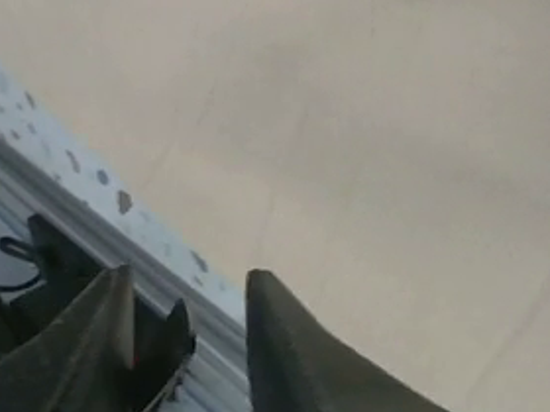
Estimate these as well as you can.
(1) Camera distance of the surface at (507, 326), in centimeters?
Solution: About 29.1 centimeters from the camera.
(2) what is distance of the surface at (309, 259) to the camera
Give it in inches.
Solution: 14.5 inches or so.
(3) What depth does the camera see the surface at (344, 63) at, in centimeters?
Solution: That's 29.8 centimeters.
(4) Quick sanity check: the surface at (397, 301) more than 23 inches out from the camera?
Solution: nope
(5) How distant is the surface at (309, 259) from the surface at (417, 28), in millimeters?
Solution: I get 137 millimeters.
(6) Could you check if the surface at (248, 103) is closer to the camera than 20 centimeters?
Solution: nope
